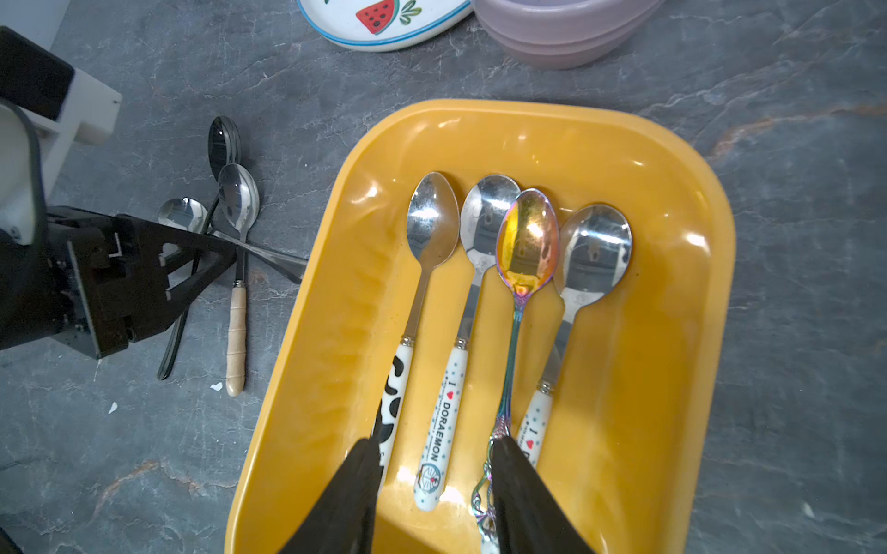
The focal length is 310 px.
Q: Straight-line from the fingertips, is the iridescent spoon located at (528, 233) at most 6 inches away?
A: yes
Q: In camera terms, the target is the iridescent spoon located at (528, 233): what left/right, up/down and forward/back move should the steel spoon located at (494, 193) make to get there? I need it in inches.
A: 0.6 to the right, then 0.9 down, then 0.4 back
